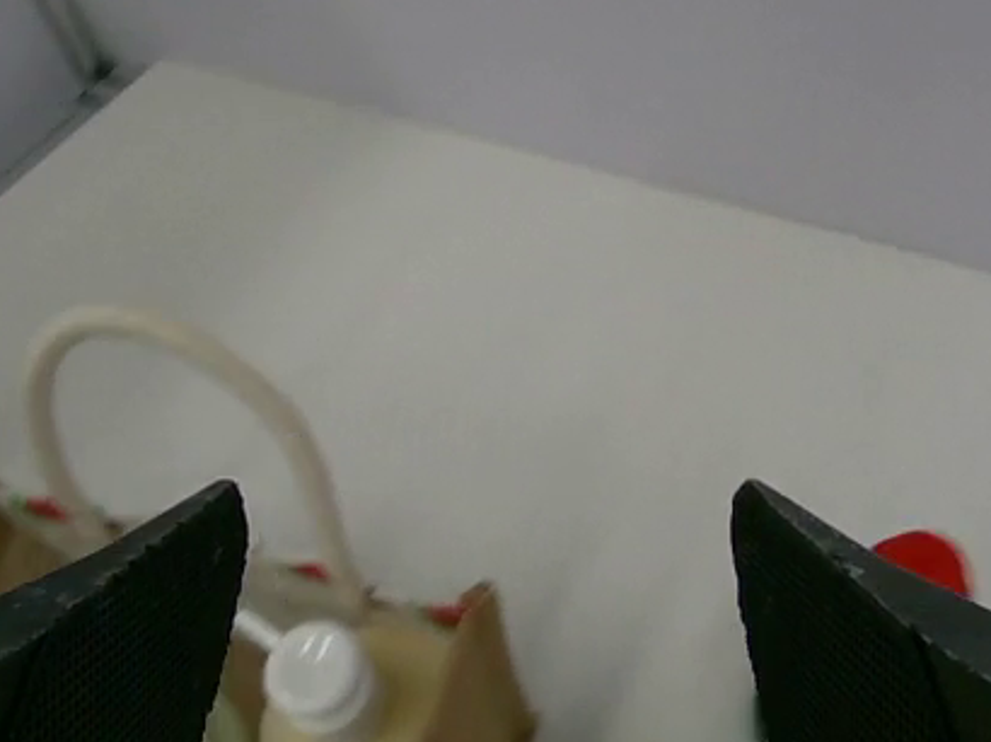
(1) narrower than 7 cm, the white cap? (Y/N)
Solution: Y
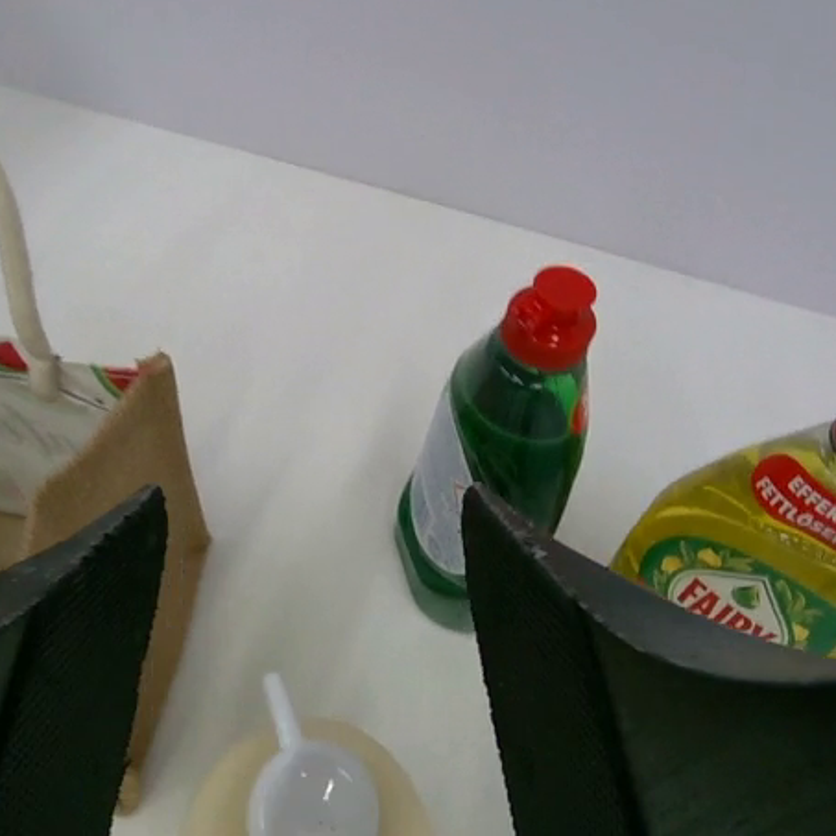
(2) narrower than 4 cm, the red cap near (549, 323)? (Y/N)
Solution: Y
